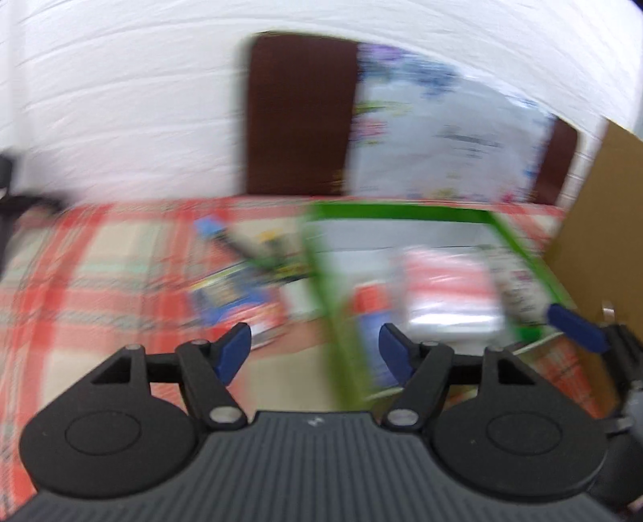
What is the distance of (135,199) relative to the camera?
403 millimetres

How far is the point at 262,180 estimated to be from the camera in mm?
432

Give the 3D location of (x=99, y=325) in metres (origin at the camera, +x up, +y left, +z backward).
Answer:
(-0.059, 0.204, -0.231)

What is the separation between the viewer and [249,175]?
1.387 ft

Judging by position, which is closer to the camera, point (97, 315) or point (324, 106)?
point (97, 315)

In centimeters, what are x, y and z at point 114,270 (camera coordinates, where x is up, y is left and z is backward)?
(-0.8, 22.1, -28.4)

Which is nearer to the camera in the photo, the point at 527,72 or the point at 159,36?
the point at 159,36

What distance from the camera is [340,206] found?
30.8 cm

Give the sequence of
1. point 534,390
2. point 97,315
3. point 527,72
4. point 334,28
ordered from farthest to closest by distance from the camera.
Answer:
point 527,72 > point 334,28 > point 97,315 > point 534,390

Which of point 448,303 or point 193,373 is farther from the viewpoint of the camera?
point 448,303

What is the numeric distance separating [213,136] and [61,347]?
33.1 cm

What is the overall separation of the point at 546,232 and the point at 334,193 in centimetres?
46.2

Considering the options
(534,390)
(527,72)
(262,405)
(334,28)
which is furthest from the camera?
(527,72)

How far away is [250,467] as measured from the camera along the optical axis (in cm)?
4.7

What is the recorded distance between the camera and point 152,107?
329 millimetres

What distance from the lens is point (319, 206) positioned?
30.1 centimetres

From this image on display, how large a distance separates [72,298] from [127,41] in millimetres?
326

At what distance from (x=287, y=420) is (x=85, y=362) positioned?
245mm

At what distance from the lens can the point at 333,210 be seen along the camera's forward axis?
30.9 cm

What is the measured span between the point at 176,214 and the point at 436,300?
0.340 meters

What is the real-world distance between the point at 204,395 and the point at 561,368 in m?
0.388

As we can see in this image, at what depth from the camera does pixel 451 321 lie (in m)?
0.218

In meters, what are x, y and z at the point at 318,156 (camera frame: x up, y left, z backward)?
(0.158, -0.007, -0.424)
